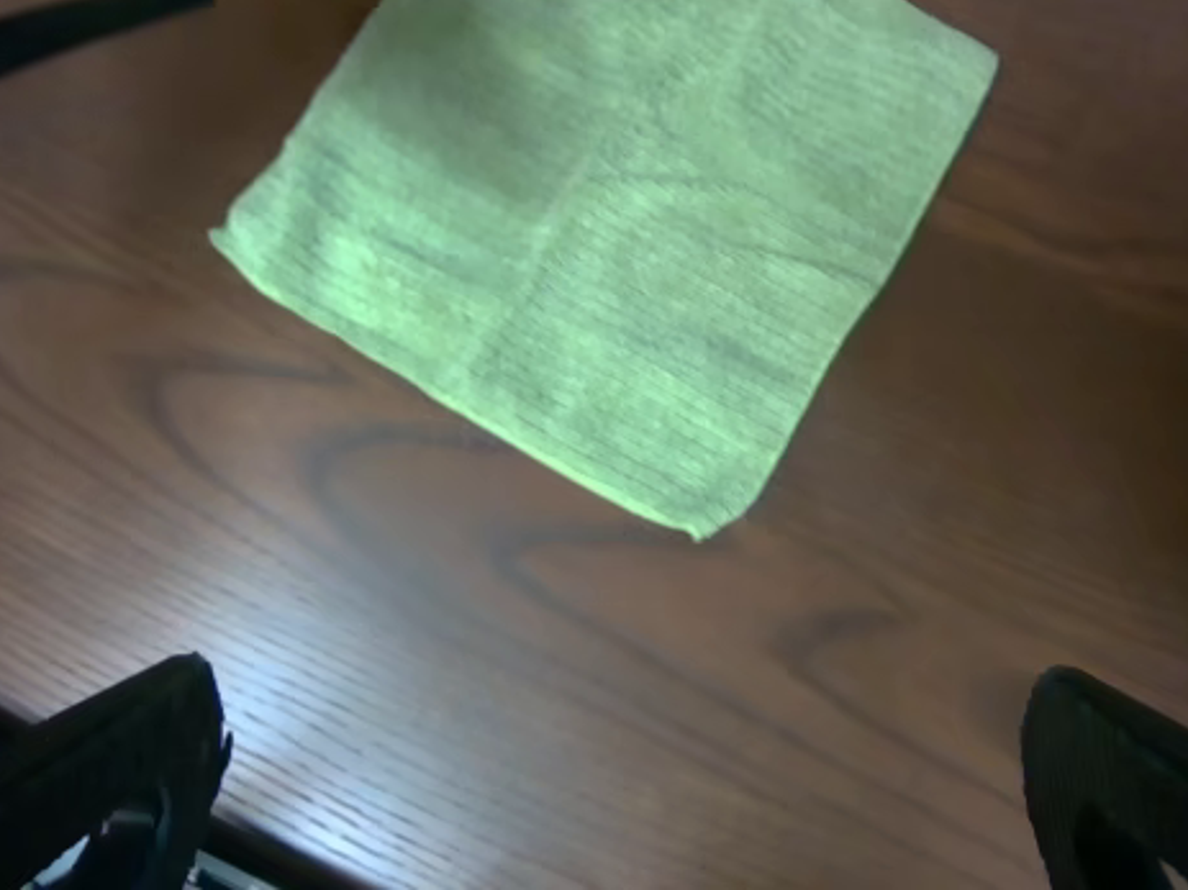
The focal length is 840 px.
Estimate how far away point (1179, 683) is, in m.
0.363
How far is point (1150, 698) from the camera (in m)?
0.362
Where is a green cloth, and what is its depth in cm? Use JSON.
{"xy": [586, 201], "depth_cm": 40.5}
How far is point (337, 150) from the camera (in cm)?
41.6
